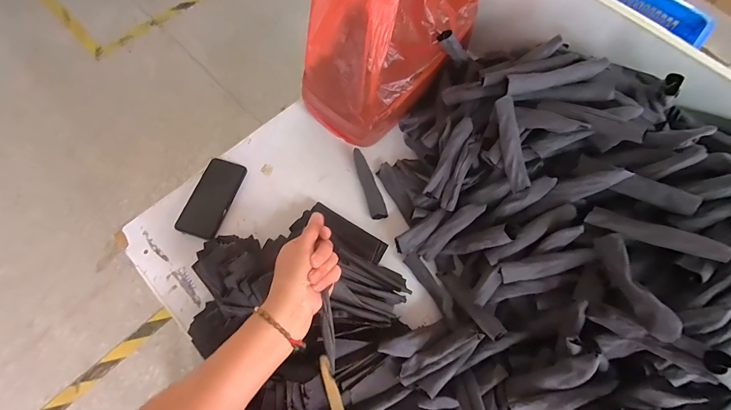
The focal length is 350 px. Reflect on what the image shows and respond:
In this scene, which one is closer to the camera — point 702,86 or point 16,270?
point 702,86

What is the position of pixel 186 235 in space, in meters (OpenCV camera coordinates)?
(-0.347, 0.059, 0.672)

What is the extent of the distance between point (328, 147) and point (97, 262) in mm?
1221

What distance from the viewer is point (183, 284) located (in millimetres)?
641

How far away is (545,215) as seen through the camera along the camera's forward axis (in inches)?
21.97

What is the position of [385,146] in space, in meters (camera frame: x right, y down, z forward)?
(0.042, -0.126, 0.749)

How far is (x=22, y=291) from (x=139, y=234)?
1297mm

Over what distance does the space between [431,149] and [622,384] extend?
1.492 feet

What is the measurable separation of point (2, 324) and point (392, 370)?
175.7cm

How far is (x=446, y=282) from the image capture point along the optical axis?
2.087 ft

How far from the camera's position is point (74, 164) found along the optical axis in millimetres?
1646

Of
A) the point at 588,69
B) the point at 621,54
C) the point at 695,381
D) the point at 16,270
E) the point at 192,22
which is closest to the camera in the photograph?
the point at 695,381

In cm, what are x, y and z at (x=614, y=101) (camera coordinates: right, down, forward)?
(38.2, -15.8, 53.8)

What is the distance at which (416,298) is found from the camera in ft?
2.102

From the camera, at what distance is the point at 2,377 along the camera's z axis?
1.268m

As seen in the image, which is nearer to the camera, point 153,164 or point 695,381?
point 695,381

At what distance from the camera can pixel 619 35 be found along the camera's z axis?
609mm

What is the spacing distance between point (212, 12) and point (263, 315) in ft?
7.175

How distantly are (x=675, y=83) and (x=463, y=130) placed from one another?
0.964 feet

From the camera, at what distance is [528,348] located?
1.848ft

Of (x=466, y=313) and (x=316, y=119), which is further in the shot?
(x=316, y=119)

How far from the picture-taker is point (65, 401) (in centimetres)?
124.8

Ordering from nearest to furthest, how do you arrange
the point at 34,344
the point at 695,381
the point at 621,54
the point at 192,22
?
the point at 695,381 < the point at 621,54 < the point at 34,344 < the point at 192,22
